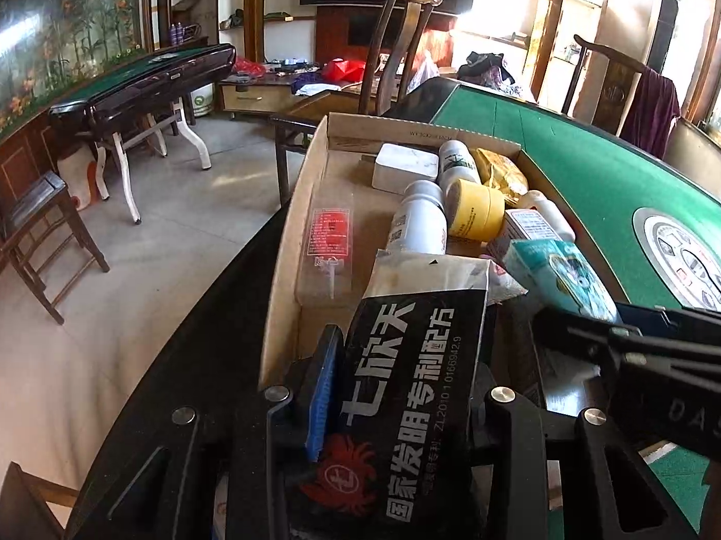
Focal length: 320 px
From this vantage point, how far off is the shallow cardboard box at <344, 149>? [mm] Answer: about 289 mm
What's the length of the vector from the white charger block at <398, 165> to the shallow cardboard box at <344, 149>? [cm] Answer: about 7.8 cm
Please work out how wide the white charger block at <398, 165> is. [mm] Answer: about 48 mm
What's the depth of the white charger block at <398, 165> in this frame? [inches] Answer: about 9.4 in
